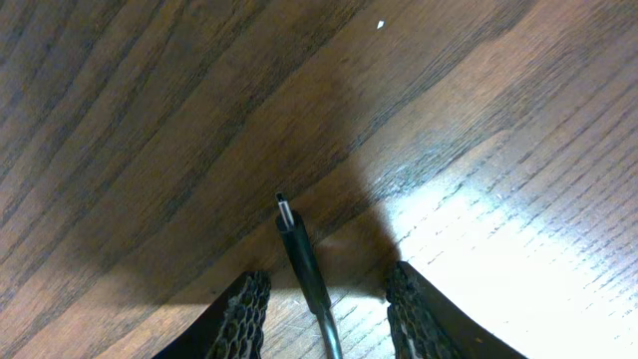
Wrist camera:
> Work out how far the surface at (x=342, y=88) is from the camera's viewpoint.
81 millimetres
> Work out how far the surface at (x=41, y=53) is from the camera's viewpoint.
77 millimetres
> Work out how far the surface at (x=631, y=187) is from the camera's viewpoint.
90 millimetres
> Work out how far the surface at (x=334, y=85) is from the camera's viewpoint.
81 millimetres
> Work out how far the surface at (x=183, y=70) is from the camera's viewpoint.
79 millimetres
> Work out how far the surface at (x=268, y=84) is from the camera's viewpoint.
80 millimetres
